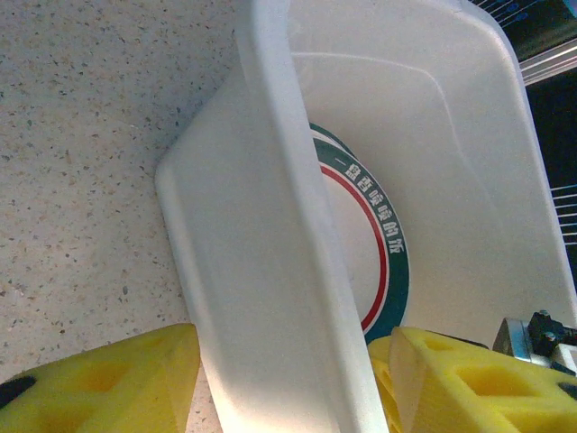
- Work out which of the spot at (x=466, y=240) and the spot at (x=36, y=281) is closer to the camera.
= spot at (x=36, y=281)
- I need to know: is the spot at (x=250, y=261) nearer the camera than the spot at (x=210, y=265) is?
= yes
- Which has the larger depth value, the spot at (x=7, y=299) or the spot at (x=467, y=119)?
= spot at (x=467, y=119)
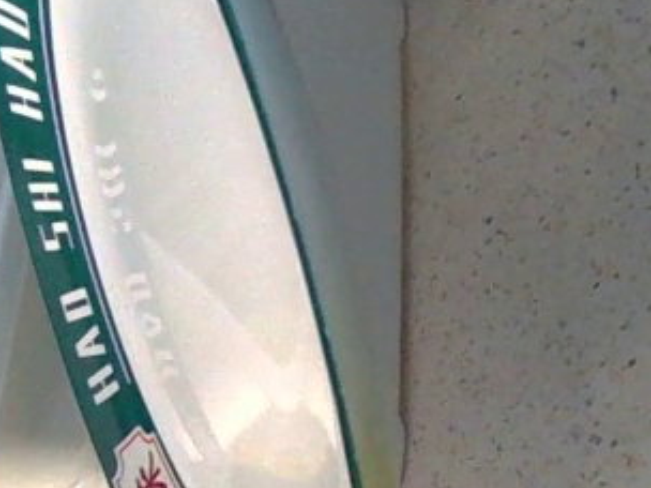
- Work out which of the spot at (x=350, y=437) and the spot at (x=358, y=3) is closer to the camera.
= spot at (x=350, y=437)
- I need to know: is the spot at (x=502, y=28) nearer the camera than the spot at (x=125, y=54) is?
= no
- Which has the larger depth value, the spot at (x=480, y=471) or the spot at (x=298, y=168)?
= spot at (x=480, y=471)
